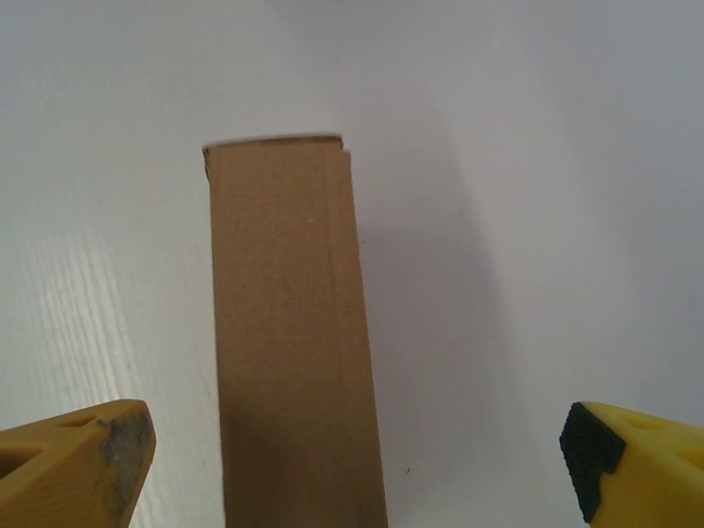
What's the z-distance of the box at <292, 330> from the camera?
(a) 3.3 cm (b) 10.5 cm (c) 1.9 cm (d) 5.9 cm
b
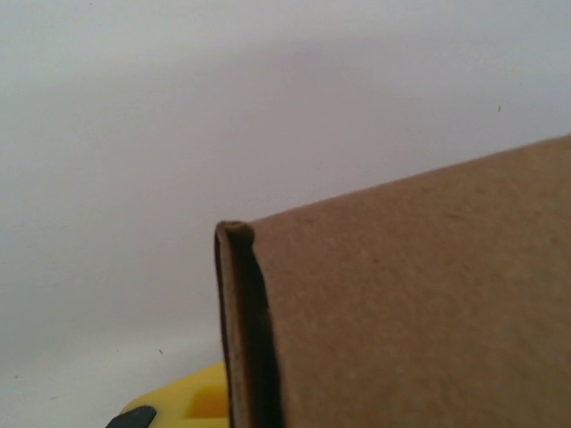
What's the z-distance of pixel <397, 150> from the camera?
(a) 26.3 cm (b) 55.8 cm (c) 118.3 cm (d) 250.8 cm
a
